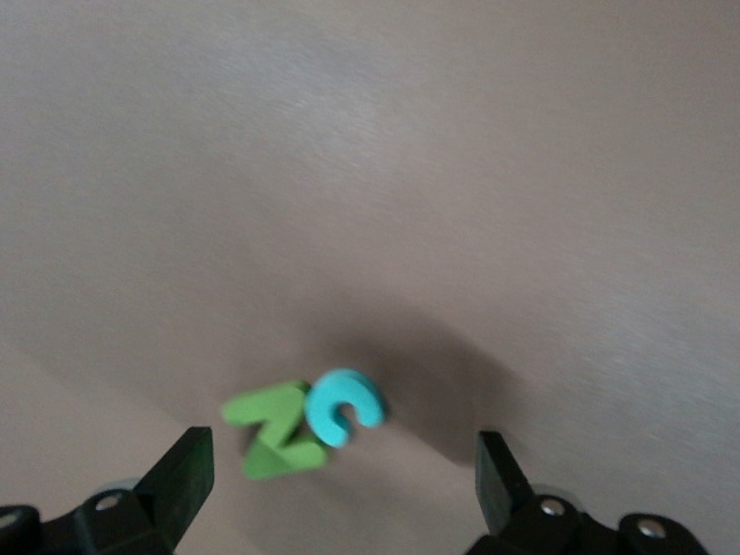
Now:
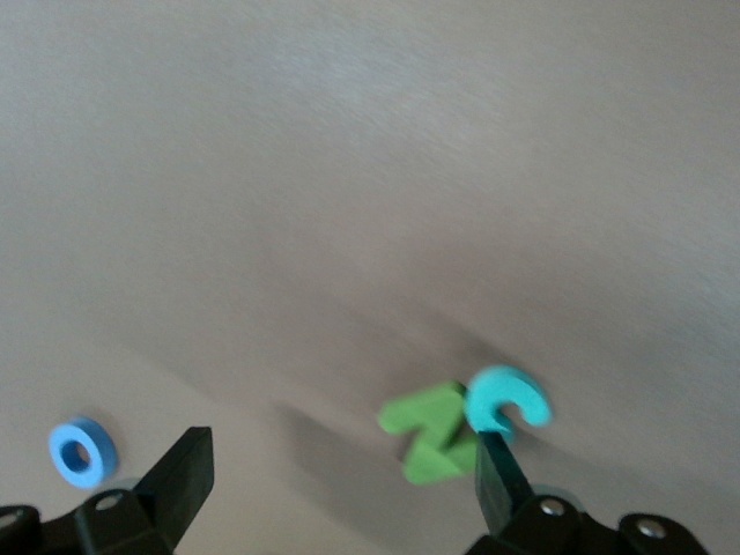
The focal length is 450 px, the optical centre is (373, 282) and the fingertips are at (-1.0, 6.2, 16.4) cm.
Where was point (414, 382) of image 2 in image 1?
[264, 378]
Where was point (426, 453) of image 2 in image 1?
[265, 449]
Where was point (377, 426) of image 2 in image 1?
[222, 419]
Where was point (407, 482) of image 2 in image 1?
[244, 477]
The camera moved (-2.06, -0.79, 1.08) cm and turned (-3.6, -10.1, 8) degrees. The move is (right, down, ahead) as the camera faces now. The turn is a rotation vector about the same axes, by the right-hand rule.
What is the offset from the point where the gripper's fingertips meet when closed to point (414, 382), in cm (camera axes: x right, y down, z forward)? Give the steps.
In image 1: (264, 378)
Lens distortion: small
With the camera's turn undone = (264, 378) rotated by (3.6, 10.1, -8) degrees = (358, 355)
Disparity in x = 358 - 414 = -56 px
Pixels from centre = 358 - 373 = -15 px
Depth = (focal length * move right - pixels from centre * move ahead) / disparity = (450 * (-2.06) - (-15) * 1.08) / (-56) = (-927 - (-16.2)) / (-56) = -910.8 / (-56) = 16.3 cm
Right of the camera = (x - centre x) * depth / focal length = (414 - 373) * 16.3 / 450 = 1.5 cm
Down from the camera = (y - centre y) * depth / focal length = (382 - 282) * 16.3 / 450 = 3.6 cm
Offset = (right, down, depth) - fingertips = (1.5, 3.6, 16.3) - (-1.0, 6.2, 16.4) = (2.5, -2.6, -0.1) cm
Between the fingers? no
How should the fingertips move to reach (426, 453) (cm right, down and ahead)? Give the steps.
In image 1: (265, 449)
Lens distortion: small
With the camera's turn undone = (265, 449) rotated by (3.6, 10.1, -8) degrees = (369, 422)
Disparity in x = 369 - 426 = -57 px
Pixels from centre = 369 - 373 = -4 px
Depth = (focal length * move right - pixels from centre * move ahead) / disparity = (450 * (-2.06) - (-4) * 1.08) / (-57) = (-927 - (-4.32)) / (-57) = -922.68 / (-57) = 16.2 cm
Right of the camera = (x - centre x) * depth / focal length = (426 - 373) * 16.2 / 450 = 1.9 cm
Down from the camera = (y - centre y) * depth / focal length = (453 - 282) * 16.2 / 450 = 6.2 cm
Offset = (right, down, depth) - fingertips = (1.9, 6.2, 16.2) - (-1.0, 6.2, 16.4) = (2.9, 0.0, -0.2) cm
Between the fingers? maybe
